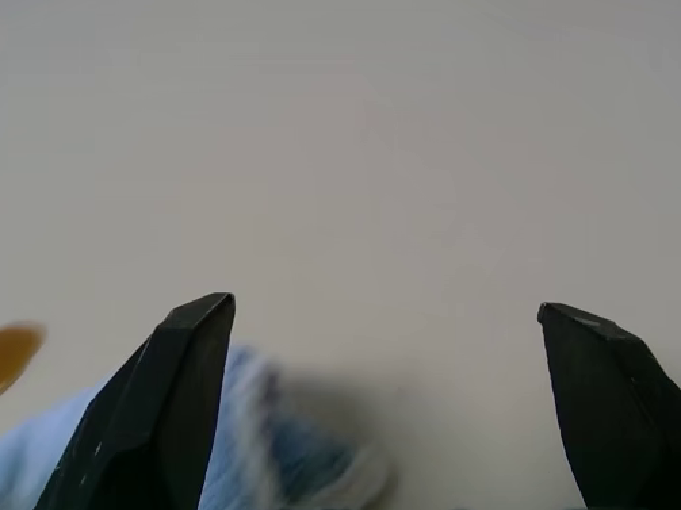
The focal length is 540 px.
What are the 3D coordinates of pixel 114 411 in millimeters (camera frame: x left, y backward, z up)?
(34, -78, -23)

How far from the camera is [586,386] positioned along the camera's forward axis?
0.322 ft

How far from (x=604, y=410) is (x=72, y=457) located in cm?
8.5

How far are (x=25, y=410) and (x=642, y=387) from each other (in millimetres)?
210

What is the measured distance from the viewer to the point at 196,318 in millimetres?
101

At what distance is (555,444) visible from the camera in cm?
14.4

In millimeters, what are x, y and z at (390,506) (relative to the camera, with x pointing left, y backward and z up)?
(-14, -148, -72)

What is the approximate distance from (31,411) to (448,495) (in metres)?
0.158

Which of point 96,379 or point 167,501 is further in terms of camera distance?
point 96,379

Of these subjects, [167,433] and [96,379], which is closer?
[167,433]

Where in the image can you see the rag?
[226,497]

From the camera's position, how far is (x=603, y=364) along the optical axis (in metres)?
0.093

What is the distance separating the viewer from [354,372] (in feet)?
0.579

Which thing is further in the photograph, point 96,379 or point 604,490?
point 96,379

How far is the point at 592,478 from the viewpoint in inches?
3.60

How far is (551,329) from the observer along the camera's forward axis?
0.382 ft

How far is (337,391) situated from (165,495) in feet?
0.329

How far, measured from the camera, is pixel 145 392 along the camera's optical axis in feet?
0.264
